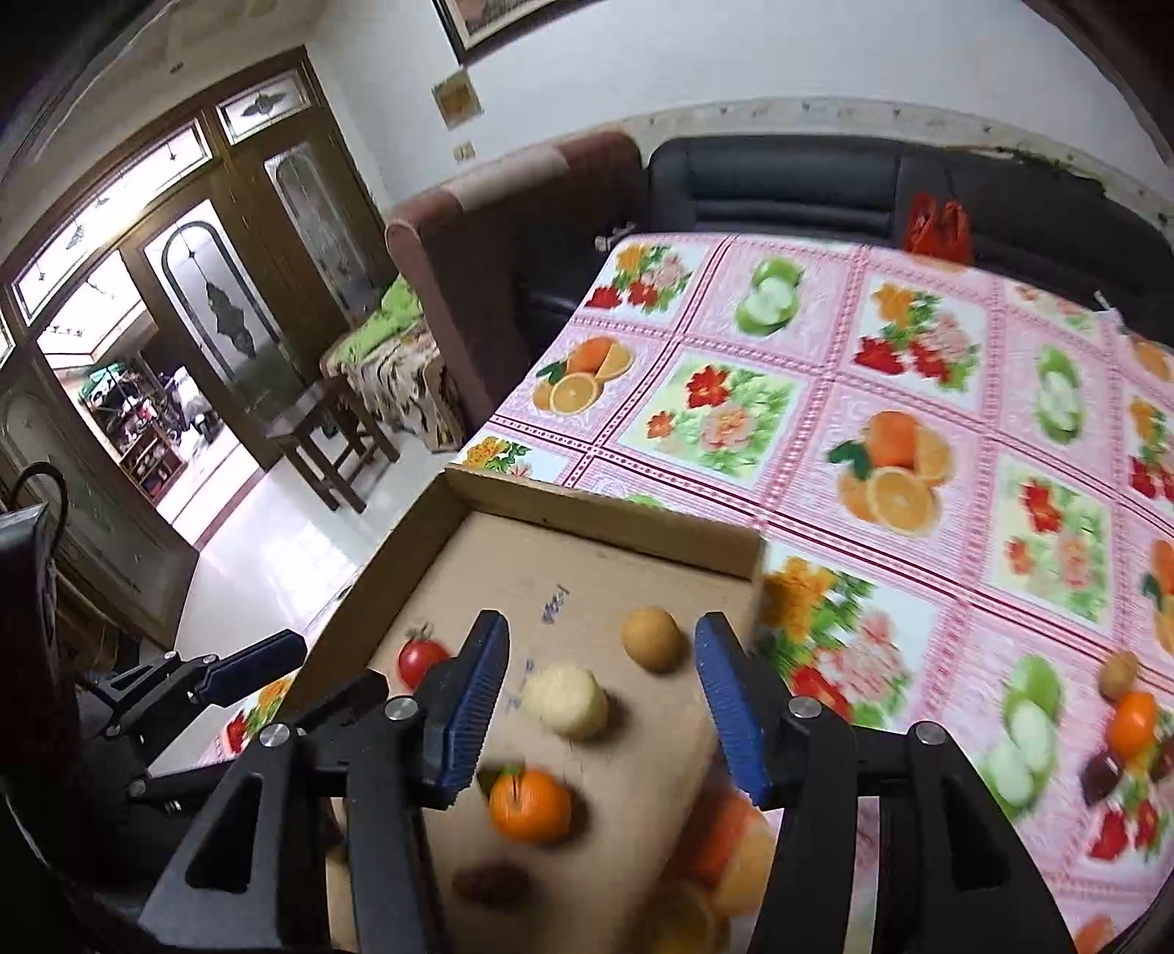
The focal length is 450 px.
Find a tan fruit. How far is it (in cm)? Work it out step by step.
Pixel: (652, 639)
Edge pixels: (630, 658), (678, 624)
Span in the image = sqrt((678 - 630)**2 + (658 - 624)**2) = 59 px
Physical span ~ 2.6 cm
Distance = focal length * physical span / span in the image = 450 * 2.6 / 59 = 19.8 cm
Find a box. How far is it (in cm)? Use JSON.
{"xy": [610, 515], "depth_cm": 22.7}
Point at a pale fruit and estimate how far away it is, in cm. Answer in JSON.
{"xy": [566, 701], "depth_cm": 16.6}
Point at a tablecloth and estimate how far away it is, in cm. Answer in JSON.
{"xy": [903, 412], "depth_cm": 23.8}
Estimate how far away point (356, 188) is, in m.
2.17
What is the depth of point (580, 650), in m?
0.21
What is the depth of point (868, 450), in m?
0.23
